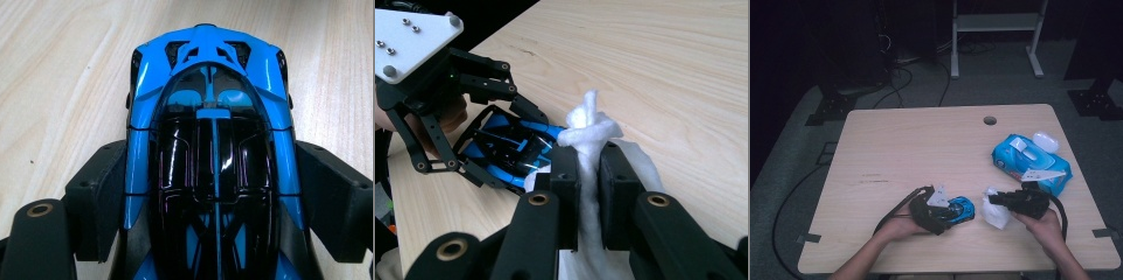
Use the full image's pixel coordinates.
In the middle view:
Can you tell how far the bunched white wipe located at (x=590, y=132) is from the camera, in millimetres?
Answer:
97 millimetres
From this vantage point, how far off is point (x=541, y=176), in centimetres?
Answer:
9.1 centimetres
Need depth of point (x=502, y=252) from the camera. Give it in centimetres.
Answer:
5.0 centimetres
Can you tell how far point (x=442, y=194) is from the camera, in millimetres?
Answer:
261 millimetres
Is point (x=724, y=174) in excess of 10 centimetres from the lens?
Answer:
yes
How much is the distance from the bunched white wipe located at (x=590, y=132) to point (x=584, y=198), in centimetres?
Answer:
2.5 centimetres
